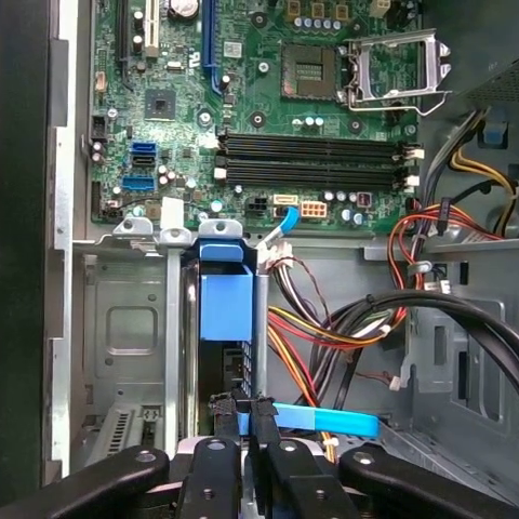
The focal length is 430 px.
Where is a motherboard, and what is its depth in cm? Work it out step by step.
Position in the image: (223, 114)
Opposite edges: (92, 110), (416, 116)
Size in pixels = sqrt((416 - 92)^2 + (116 - 110)^2) = 324 px
Real size ≈ 24.2 cm
Depth = focal length * real size / size in pixels = 430 * 24.2 / 324 = 32.1 cm
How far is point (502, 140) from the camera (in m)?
0.346
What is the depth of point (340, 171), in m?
0.317
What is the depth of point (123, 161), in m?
0.306
